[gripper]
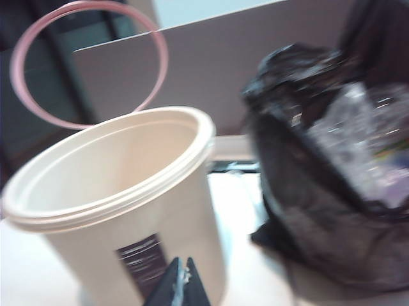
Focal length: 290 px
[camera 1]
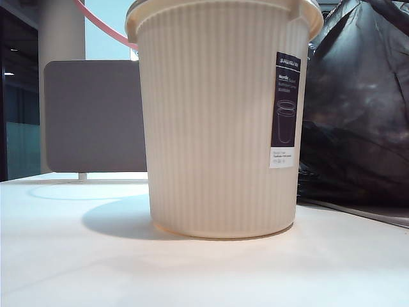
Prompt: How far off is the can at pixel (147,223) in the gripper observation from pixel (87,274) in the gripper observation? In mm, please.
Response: approx 97 mm

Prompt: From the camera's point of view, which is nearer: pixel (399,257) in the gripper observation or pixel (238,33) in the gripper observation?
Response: It's pixel (399,257) in the gripper observation.

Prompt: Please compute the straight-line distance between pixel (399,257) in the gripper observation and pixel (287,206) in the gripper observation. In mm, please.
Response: Roughly 114 mm in a straight line.

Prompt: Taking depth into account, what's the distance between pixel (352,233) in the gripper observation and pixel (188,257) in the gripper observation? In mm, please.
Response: Around 176 mm.

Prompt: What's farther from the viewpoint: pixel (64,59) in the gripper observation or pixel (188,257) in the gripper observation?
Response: Farther: pixel (64,59) in the gripper observation

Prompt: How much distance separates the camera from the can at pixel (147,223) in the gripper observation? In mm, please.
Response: Roughly 284 mm.

